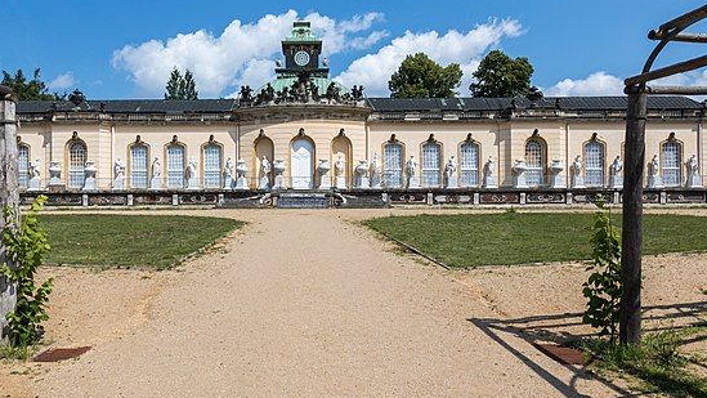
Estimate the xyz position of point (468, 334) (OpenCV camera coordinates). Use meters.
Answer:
(1.32, 1.56, 7.46)

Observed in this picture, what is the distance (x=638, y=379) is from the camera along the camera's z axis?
5.89m

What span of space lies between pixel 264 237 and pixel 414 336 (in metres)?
10.1

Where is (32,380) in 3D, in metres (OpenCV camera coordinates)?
(-2.97, 1.69, 5.63)

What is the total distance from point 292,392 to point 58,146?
38400 millimetres

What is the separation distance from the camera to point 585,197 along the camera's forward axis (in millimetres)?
33065

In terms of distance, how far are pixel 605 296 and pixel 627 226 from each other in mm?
2410

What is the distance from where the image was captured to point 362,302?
9.04 meters

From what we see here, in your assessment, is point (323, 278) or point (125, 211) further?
point (125, 211)

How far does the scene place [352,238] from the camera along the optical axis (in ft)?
54.7

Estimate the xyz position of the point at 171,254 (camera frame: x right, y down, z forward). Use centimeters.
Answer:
(-379, 116, 1285)

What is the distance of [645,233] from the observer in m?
16.3

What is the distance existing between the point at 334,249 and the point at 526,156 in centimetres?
2896

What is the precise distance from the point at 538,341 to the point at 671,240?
914 cm

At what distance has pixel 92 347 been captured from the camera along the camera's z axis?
671 cm

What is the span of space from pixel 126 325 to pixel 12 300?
1.43m

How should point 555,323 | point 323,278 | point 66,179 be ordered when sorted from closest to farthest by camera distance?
point 555,323, point 323,278, point 66,179

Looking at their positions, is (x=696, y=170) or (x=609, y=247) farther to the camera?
(x=696, y=170)

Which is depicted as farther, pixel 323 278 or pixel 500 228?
pixel 500 228

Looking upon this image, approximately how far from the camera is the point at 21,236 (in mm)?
6587

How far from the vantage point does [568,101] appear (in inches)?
1751

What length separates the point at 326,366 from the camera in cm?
616

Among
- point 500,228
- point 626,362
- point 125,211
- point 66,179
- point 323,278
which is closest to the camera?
point 626,362
